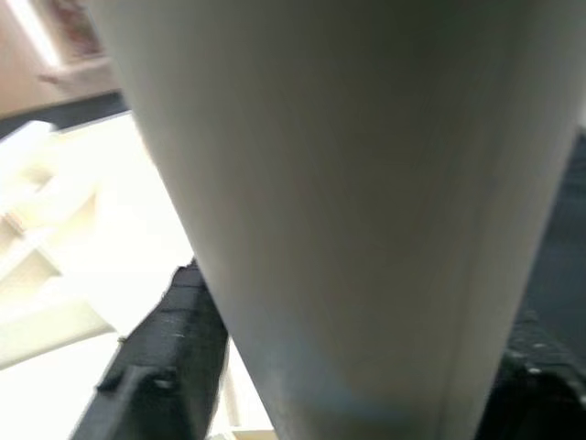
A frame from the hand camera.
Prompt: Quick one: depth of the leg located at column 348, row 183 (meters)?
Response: Approx. 0.05 m

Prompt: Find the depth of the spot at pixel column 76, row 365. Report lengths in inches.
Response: Approx. 10 in

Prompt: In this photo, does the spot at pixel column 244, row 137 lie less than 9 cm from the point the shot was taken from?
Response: Yes

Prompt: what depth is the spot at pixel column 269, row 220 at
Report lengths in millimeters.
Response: Approx. 50 mm

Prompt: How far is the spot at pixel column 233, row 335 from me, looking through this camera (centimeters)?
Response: Approx. 7 cm

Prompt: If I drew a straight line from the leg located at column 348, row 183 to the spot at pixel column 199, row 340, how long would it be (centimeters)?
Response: Approx. 4 cm

